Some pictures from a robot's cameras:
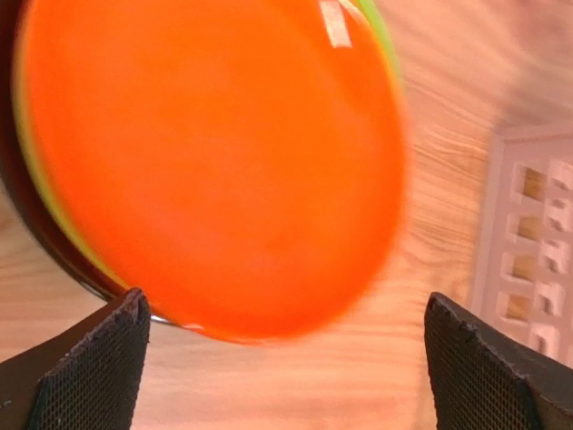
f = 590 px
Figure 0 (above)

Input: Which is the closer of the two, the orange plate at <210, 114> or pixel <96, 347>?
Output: pixel <96, 347>
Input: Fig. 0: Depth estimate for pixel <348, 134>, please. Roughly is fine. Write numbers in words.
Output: twenty-four centimetres
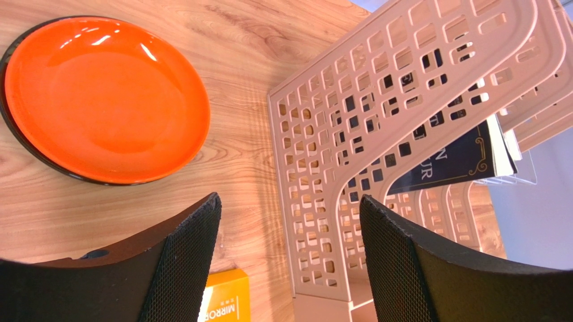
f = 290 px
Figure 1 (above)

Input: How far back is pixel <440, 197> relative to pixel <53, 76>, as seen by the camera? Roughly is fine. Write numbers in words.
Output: twenty-one centimetres
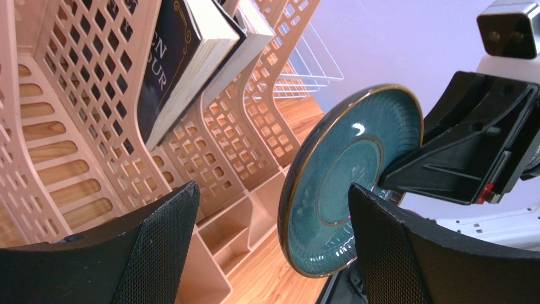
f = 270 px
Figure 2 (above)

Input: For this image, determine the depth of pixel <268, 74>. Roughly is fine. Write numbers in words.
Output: forty-three centimetres
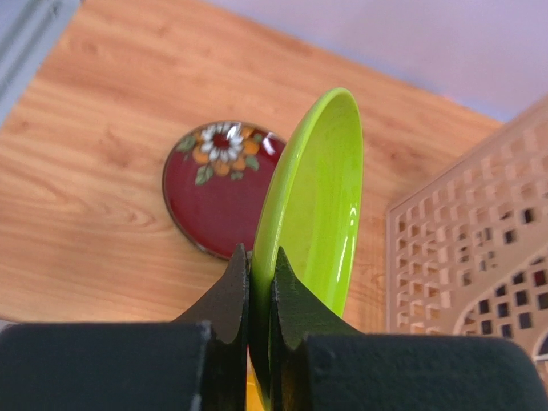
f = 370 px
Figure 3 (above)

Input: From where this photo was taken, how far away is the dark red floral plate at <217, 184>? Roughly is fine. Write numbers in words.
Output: thirty-seven centimetres
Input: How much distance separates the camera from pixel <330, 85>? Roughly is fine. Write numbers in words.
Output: fifty-one centimetres
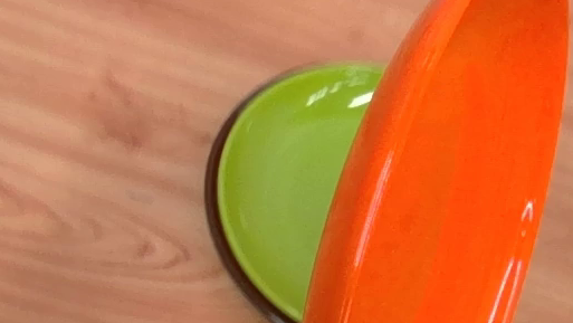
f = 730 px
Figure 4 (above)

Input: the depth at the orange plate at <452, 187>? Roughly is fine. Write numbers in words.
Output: twenty centimetres
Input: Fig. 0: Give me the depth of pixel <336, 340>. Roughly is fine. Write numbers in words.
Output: twenty-seven centimetres
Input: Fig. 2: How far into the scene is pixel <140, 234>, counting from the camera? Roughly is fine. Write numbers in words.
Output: nine centimetres
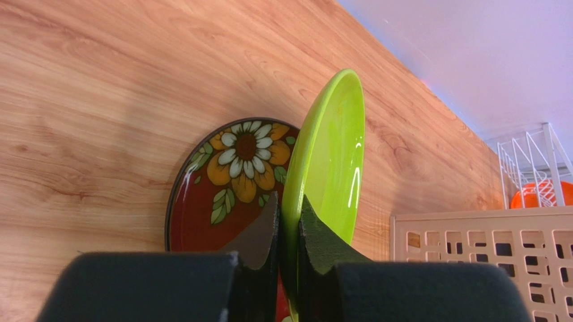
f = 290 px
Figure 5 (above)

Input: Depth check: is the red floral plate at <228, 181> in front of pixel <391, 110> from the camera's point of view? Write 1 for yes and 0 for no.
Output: 1
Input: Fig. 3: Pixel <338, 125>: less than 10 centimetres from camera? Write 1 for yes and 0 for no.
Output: 0
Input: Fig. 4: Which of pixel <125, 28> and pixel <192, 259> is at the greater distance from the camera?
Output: pixel <125, 28>
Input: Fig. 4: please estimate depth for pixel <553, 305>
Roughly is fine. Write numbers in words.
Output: thirty-six centimetres
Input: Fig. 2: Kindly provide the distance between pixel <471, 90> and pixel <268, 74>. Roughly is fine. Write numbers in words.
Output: twenty-eight centimetres
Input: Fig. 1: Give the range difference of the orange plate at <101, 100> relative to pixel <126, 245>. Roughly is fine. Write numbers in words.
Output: seventeen centimetres
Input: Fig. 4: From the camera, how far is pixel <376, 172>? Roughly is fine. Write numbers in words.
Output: eleven centimetres
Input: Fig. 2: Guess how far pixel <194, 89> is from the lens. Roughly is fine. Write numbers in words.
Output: twenty-four centimetres
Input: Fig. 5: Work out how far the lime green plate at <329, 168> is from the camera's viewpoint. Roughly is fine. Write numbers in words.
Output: twenty centimetres
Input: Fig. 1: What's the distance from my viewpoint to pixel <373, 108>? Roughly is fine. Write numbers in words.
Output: twenty-five centimetres
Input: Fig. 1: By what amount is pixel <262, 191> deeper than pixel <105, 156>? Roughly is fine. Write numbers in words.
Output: eleven centimetres
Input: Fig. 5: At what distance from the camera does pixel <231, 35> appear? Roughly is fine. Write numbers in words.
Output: twenty-three centimetres
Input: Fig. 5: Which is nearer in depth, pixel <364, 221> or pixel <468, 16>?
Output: pixel <364, 221>
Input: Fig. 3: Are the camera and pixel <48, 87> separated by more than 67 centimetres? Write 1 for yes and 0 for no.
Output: 0
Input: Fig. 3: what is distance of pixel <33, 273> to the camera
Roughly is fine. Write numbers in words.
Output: twenty-nine centimetres
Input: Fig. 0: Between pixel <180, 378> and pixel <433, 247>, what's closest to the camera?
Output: pixel <180, 378>
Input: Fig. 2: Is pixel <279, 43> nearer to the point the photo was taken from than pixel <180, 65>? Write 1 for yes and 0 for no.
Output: 0
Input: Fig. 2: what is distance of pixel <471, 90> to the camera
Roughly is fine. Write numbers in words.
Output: twenty-two centimetres
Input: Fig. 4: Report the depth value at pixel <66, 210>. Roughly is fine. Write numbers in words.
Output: thirty-four centimetres
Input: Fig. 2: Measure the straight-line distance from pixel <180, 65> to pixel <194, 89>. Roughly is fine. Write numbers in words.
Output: four centimetres
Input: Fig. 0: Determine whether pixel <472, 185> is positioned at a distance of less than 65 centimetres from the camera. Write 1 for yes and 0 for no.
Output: 1
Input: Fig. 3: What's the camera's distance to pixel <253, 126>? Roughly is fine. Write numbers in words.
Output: forty-one centimetres
